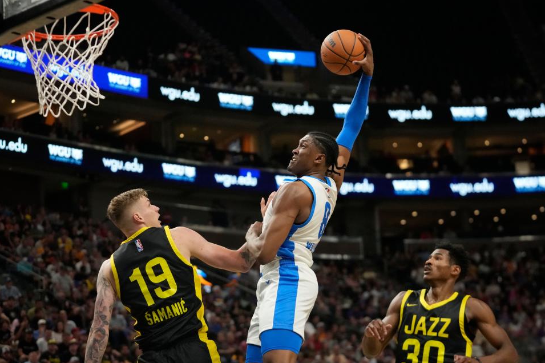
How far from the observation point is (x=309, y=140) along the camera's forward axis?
4.78 m

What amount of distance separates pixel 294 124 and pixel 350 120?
74.9ft

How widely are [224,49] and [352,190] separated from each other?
298 inches

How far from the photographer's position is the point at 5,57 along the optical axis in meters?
18.4

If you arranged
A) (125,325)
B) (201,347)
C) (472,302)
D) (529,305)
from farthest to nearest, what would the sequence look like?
(529,305) → (125,325) → (472,302) → (201,347)

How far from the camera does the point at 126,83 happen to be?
22.0m

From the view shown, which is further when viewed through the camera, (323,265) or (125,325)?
(323,265)

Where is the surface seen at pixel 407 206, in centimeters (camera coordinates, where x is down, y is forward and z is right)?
(98, 2903, 521)

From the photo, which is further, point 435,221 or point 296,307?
point 435,221

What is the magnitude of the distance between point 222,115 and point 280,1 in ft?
29.5

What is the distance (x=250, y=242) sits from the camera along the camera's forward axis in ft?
14.5

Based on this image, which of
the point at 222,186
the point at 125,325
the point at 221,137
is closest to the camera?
the point at 125,325

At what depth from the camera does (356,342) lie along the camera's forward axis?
15.8 meters

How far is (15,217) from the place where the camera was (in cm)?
1555

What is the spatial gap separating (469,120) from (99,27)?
21.4 meters

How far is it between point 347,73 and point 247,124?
21.8 metres

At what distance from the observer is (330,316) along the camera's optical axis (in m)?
16.5

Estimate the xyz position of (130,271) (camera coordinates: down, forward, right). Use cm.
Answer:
(53, 443, -83)

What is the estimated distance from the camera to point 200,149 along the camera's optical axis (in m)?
26.7

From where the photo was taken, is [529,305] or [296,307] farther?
[529,305]

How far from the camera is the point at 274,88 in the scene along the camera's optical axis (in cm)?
2873

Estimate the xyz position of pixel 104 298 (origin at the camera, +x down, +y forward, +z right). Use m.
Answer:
(0.69, 4.45, -0.99)

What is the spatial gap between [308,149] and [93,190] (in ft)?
63.2
